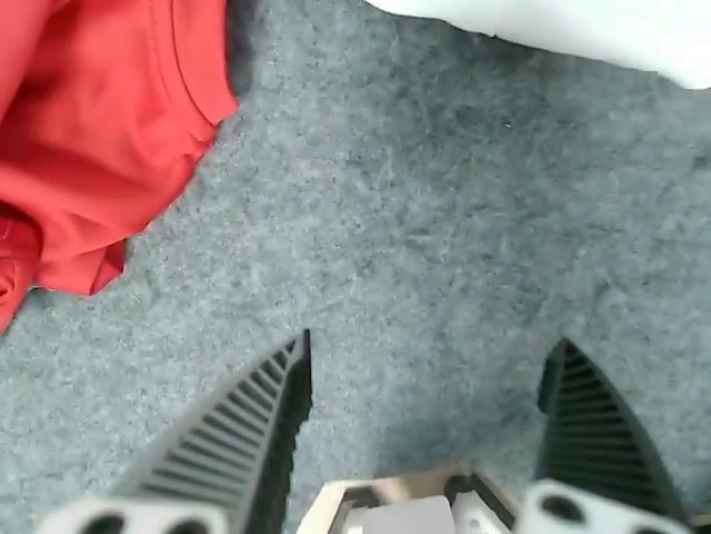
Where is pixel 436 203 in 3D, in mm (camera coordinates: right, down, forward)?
(37, -25, 206)

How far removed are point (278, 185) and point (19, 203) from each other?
92 mm

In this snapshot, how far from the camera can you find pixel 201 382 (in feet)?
0.777

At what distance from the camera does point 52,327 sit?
22.8 cm

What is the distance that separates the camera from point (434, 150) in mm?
199

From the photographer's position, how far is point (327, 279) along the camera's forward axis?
21.6 centimetres

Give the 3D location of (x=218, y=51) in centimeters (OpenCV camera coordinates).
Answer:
(-4.4, -7.4, 17.8)

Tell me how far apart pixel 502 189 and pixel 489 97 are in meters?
0.037

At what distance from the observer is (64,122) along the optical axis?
18.6 centimetres

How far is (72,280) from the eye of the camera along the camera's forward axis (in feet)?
0.682

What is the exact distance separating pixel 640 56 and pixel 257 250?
0.162 m

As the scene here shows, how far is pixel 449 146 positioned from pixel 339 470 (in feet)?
0.536

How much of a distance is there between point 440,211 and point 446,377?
0.077 m

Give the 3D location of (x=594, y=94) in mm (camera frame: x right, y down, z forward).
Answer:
(94, -64, 191)

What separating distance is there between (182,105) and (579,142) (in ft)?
0.496

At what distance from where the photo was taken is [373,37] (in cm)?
18.5

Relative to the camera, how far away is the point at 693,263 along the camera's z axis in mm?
216

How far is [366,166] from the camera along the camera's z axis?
20.1 cm
